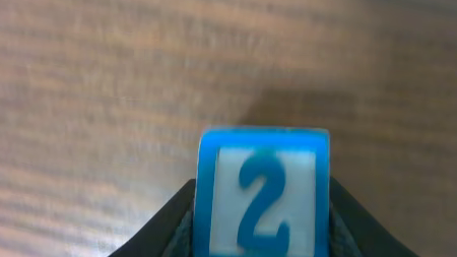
### Is the block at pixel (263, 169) at a distance of less than 6 centimetres from the tips of the gripper fingers? (Y/N)
Y

